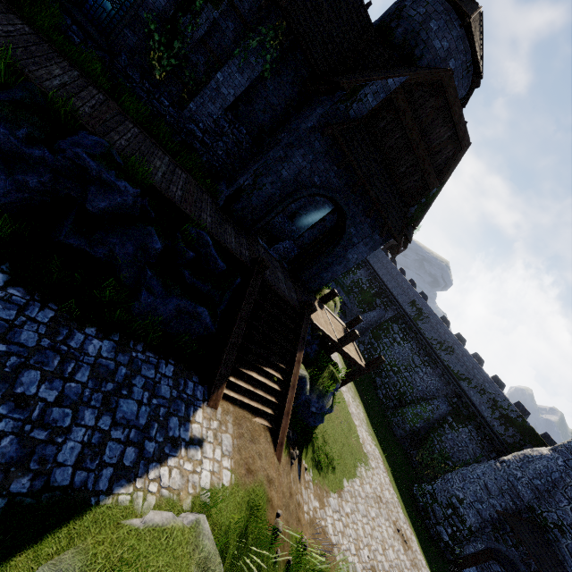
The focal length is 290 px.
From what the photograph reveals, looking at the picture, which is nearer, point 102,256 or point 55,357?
point 55,357

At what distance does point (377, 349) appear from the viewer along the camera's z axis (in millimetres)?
35812

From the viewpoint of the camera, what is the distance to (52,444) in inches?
170

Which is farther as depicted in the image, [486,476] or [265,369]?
[486,476]

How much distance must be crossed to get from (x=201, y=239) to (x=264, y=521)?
24.6 ft

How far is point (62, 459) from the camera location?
4316 mm

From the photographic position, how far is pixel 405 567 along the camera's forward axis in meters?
14.4

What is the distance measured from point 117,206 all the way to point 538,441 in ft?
104

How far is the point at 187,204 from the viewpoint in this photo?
8.52m

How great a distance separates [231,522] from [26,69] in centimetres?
1050

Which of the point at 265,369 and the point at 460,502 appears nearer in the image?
the point at 265,369

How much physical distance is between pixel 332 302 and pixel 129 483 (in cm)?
1434

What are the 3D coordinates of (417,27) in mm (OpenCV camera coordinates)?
(5502, -10800, 11938)

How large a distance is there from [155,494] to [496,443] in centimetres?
2902

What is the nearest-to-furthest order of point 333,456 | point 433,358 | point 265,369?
point 265,369 → point 333,456 → point 433,358

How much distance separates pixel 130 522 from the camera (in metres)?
4.52

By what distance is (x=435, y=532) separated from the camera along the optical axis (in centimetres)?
2048

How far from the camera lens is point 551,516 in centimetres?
1836

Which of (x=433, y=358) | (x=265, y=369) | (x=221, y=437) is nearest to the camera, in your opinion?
(x=221, y=437)

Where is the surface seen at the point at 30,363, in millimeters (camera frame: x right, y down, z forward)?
(-4217, 1278, 4727)

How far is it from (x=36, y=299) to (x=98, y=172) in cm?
278

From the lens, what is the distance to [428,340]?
105 ft

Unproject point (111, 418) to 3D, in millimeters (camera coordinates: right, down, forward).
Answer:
(-3195, 2427, 5230)
